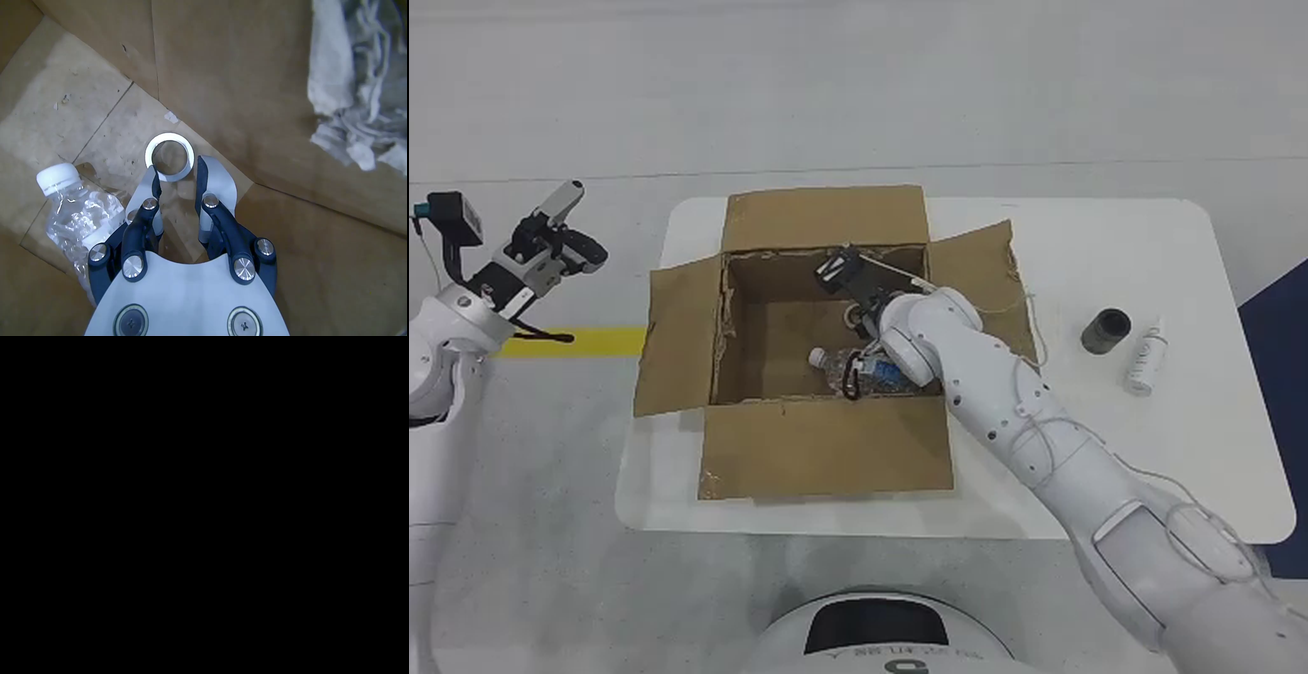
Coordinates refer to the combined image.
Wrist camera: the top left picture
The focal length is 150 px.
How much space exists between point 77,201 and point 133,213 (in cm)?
8.3

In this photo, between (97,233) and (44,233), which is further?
(44,233)

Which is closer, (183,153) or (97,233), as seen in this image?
(97,233)

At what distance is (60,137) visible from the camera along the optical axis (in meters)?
0.153

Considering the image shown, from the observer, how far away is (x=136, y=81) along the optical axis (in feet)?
0.508

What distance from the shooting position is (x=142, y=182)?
10.3 centimetres

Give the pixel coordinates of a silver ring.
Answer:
(169,157)

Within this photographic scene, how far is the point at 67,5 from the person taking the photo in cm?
9.0

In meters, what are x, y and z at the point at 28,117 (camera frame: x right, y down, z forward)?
(-0.167, -0.047, 0.146)

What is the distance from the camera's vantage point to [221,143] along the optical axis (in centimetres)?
14.9

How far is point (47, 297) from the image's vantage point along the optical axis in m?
0.137

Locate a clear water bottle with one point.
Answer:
[79, 207]

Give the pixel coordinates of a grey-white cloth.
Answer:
(359,79)

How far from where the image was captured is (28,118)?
0.481 feet

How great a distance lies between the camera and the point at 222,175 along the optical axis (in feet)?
0.308

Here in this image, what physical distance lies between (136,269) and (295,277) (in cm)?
10.2

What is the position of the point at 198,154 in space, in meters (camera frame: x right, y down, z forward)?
(0.004, -0.010, 0.177)

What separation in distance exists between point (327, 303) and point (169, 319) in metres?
0.085

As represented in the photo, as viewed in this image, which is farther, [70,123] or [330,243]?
[70,123]

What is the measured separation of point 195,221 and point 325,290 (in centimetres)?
13.0
